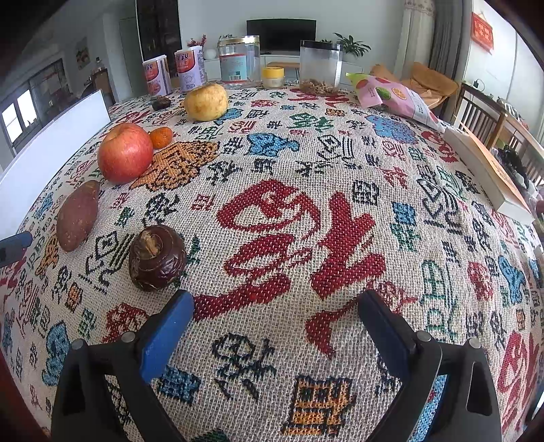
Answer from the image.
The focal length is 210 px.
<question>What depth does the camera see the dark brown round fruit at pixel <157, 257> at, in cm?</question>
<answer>10.4 cm.</answer>
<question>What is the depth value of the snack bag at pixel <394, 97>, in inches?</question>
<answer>10.7 in.</answer>
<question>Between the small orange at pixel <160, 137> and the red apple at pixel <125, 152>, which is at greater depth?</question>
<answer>The small orange.</answer>
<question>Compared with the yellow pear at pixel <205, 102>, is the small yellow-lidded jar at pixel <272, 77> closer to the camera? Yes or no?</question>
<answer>No.</answer>
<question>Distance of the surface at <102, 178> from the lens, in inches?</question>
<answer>7.6 in.</answer>
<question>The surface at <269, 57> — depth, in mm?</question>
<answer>1906 mm.</answer>
